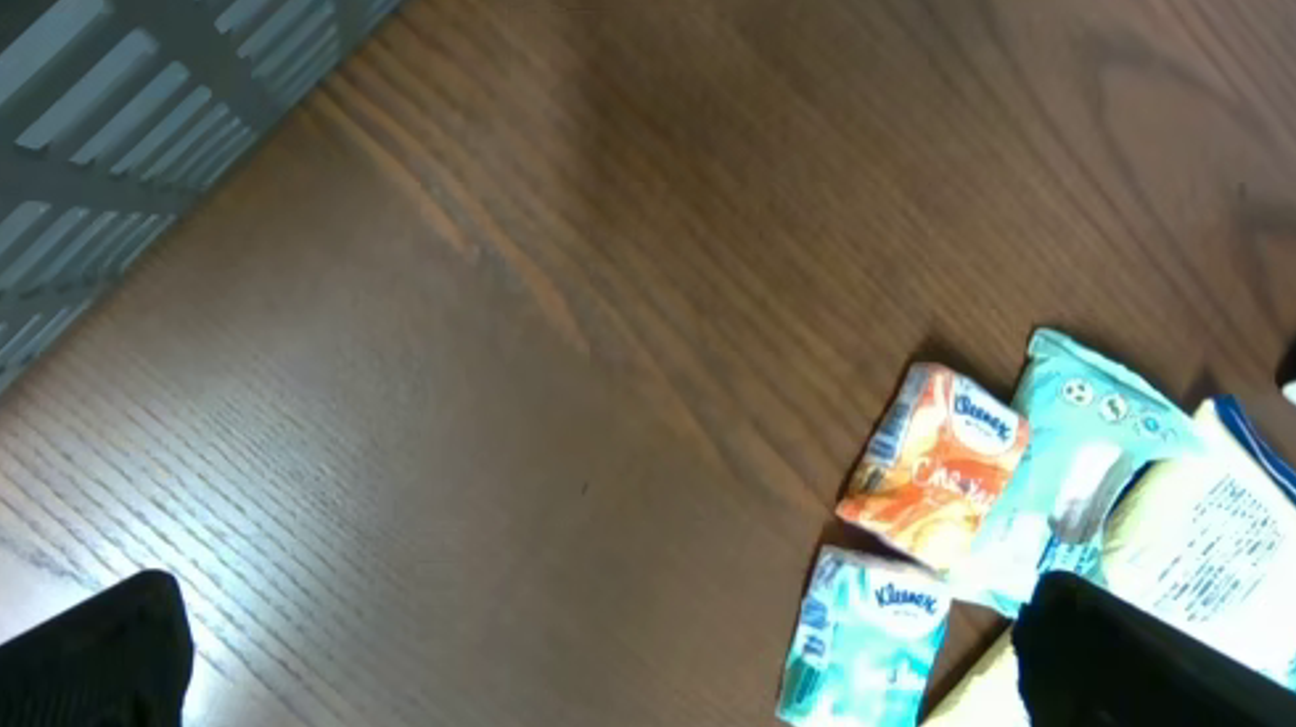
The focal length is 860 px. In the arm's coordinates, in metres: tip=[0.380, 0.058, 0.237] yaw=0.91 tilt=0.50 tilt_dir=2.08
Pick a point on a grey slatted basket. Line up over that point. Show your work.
Grey slatted basket: at (35, 83)
Going straight down, the gripper lands at: (458, 409)
Gap right in the picture ≈ -0.077 m
Gap up in the picture ≈ 0.071 m
Picture right, in the arm's axes = (cos(yaw), sin(yaw)) = (cos(0.91), sin(0.91)) = (0.614, 0.790)
Picture up, in the arm's axes = (-sin(yaw), cos(yaw)) = (-0.790, 0.614)
Move = gap right × picture right + gap up × picture up = -0.077 × (0.614, 0.790) + 0.071 × (-0.790, 0.614) = (-0.103, -0.017) m
Goal = tip + move = (0.380, 0.058) + (-0.103, -0.017) = (0.277, 0.041) m
Distance to move = √((-0.103)² + (-0.017)²) = 0.104 m
Lined up before the move (within 0.02 m)? 0.104 ≥ 0.02, so no
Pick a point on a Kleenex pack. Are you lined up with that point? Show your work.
Kleenex pack: at (868, 635)
Going straight down, the gripper lands at: (458, 409)
Gap right in the picture ≈ 0.160 m
Gap up in the picture ≈ -0.088 m
Picture right, in the arm's axes = (cos(yaw), sin(yaw)) = (cos(0.91), sin(0.91)) = (0.614, 0.790)
Picture up, in the arm's axes = (-sin(yaw), cos(yaw)) = (-0.790, 0.614)
Move = gap right × picture right + gap up × picture up = 0.160 × (0.614, 0.790) + (-0.088) × (-0.790, 0.614) = (0.168, 0.072) m
Goal = tip + move = (0.380, 0.058) + (0.168, 0.072) = (0.548, 0.130) m
Distance to move = √(0.168² + 0.072²) = 0.183 m
Lined up (within 0.02 m)? 0.183 ≥ 0.02, so no
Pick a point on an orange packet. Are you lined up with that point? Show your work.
Orange packet: at (937, 458)
Going straight down, the gripper lands at: (458, 409)
Gap right in the picture ≈ 0.187 m
Gap up in the picture ≈ -0.018 m
Picture right, in the arm's axes = (cos(yaw), sin(yaw)) = (cos(0.91), sin(0.91)) = (0.614, 0.790)
Picture up, in the arm's axes = (-sin(yaw), cos(yaw)) = (-0.790, 0.614)
Move = gap right × picture right + gap up × picture up = 0.187 × (0.614, 0.790) + (-0.018) × (-0.790, 0.614) = (0.129, 0.137) m
Goal = tip + move = (0.380, 0.058) + (0.129, 0.137) = (0.509, 0.195) m
Distance to move = √(0.129² + 0.137²) = 0.188 m
Lined up (within 0.02 m)? 0.188 ≥ 0.02, so no
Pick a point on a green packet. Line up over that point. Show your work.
Green packet: at (1080, 440)
Going straight down, the gripper lands at: (458, 409)
Gap right in the picture ≈ 0.254 m
Gap up in the picture ≈ -0.013 m
Picture right, in the arm's axes = (cos(yaw), sin(yaw)) = (cos(0.91), sin(0.91)) = (0.614, 0.790)
Picture up, in the arm's axes = (-sin(yaw), cos(yaw)) = (-0.790, 0.614)
Move = gap right × picture right + gap up × picture up = 0.254 × (0.614, 0.790) + (-0.013) × (-0.790, 0.614) = (0.166, 0.193) m
Goal = tip + move = (0.380, 0.058) + (0.166, 0.193) = (0.546, 0.251) m
Distance to move = √(0.166² + 0.193²) = 0.255 m
Lined up before the move (within 0.02 m)? 0.255 ≥ 0.02, so no
